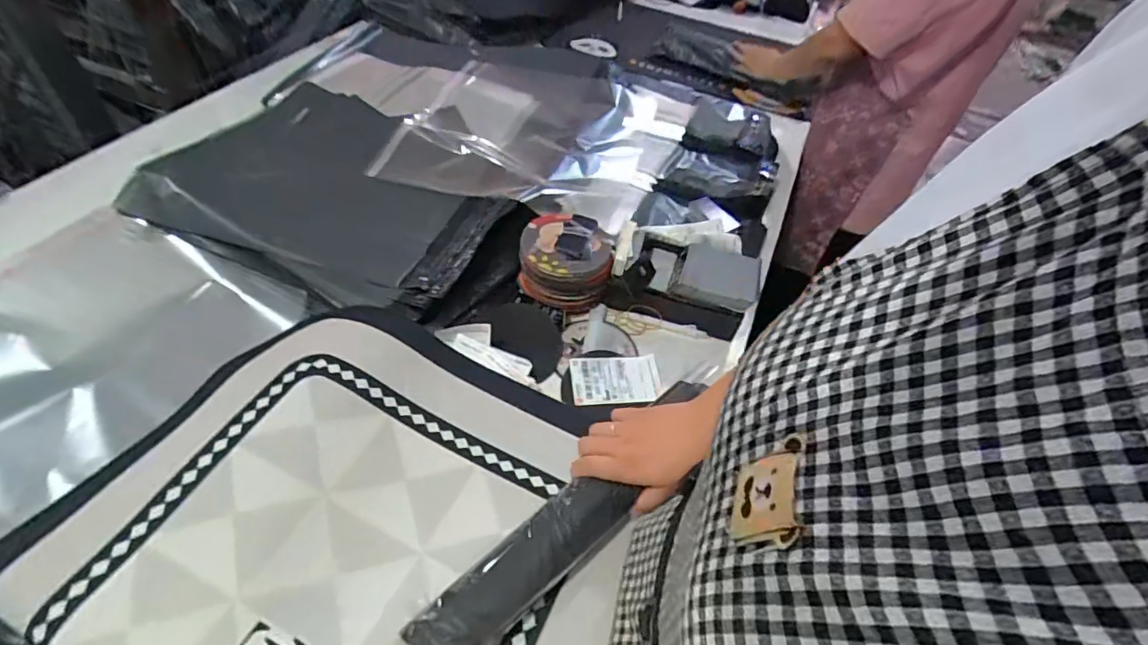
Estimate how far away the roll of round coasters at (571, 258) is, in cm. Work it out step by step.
Opposite edges: (567, 214), (567, 312)
Physical span ≈ 15.9 cm
Apparent span = 312 − 214 = 98 px
Focal length ≈ 550 px
Distance from the camera = focal length × physical span / apparent span = 550 × 15.9 / 98 = 89.2 cm
